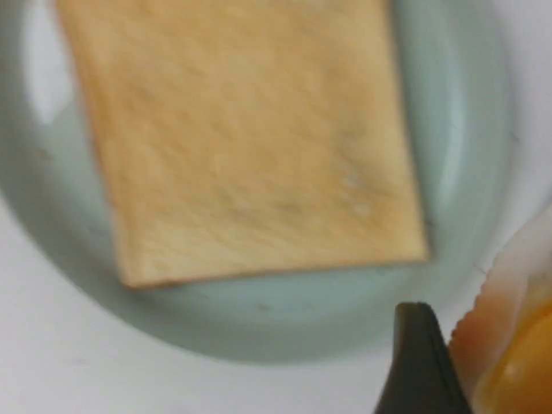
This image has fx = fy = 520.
[request] How far is the spot at pixel column 276, row 71 away from the spot at pixel column 433, row 130, in inches?
[reply] 2.6 inches
[request] What depth does the camera see the spot at pixel column 134, row 345 at, in inches?
[reply] 8.5 inches
[request] i need the depth for the spot at pixel column 276, row 71
I need it in inches.
[reply] 7.7 inches
